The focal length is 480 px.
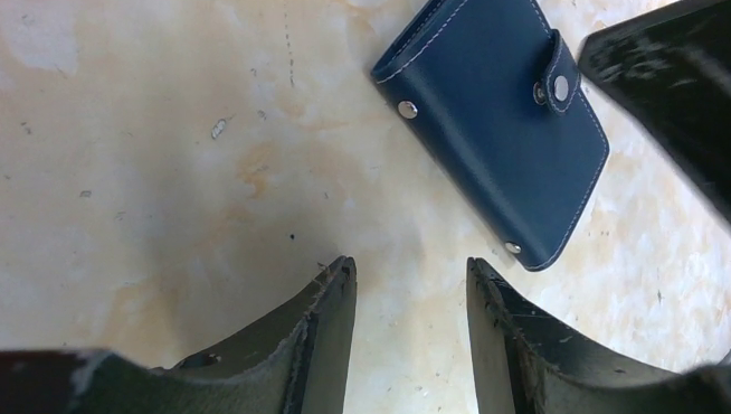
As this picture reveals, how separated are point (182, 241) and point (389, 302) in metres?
0.071

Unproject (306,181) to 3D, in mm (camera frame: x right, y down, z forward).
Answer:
(-17, -8, 147)

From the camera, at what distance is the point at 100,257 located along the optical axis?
118mm

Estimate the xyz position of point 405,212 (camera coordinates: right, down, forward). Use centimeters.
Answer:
(1.4, 0.2, 16.9)

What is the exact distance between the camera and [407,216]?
0.169 meters

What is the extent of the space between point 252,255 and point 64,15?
71mm

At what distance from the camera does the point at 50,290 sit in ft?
0.368

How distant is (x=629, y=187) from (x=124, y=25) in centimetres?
25.3

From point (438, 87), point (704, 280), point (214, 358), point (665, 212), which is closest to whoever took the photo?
point (214, 358)

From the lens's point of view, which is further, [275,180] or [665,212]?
[665,212]

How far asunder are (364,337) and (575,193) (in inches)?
4.25

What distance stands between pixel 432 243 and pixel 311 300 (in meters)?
0.072

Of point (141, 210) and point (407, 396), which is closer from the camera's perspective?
point (141, 210)

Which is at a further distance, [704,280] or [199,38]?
[704,280]

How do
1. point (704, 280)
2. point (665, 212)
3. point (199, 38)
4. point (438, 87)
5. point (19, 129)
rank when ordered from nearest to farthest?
point (19, 129) → point (199, 38) → point (438, 87) → point (665, 212) → point (704, 280)

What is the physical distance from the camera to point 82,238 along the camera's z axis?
115mm

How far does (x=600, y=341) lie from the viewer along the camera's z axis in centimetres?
24.3

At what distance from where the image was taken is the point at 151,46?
0.406 feet

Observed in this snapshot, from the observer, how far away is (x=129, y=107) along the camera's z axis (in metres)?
0.121

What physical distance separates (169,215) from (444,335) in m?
0.106

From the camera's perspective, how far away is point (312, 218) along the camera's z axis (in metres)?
0.148

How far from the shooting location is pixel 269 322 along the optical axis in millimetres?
101

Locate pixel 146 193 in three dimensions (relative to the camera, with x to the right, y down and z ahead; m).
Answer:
(-0.053, -0.003, 0.123)
